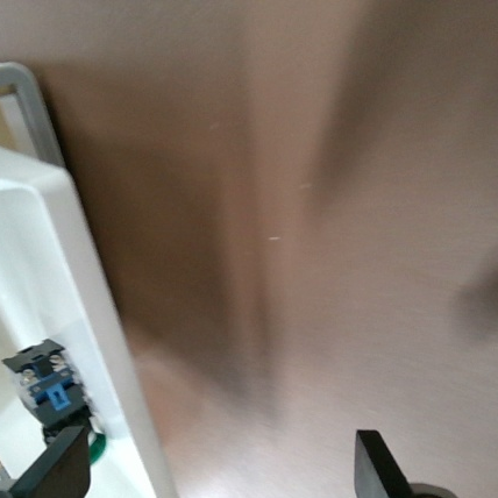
Which way, and how far, should the hand shift sideways to be centered on the button at (50, 390)? (in m)
0.106 m left
How deep is the button at (50, 390) relative to the fingertips, in the gripper's pointing direction? (in m)
0.096 m
